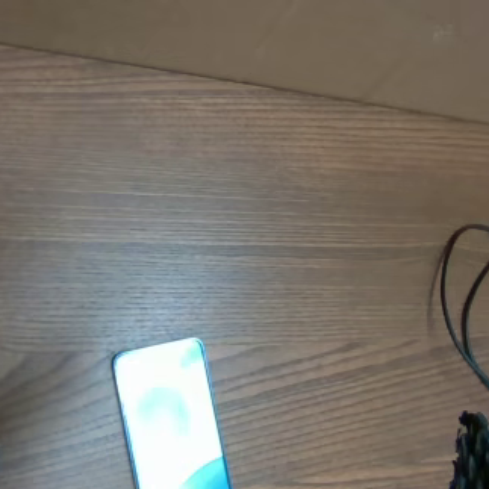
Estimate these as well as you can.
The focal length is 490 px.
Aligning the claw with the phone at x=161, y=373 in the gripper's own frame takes 0.05 m to the left and 0.18 m down.
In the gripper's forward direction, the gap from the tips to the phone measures 0.25 m.
